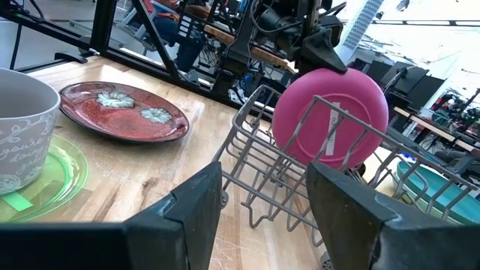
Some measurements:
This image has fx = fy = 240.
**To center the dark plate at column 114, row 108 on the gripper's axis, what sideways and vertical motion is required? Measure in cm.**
left 23.4 centimeters; down 5.4 centimeters

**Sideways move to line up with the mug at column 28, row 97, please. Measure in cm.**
left 23.1 centimeters

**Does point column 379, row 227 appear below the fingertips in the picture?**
yes

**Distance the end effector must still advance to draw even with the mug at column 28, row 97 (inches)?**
6.1 inches

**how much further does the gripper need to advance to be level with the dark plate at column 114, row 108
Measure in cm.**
32.9 centimeters

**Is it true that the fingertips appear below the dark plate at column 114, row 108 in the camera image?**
yes

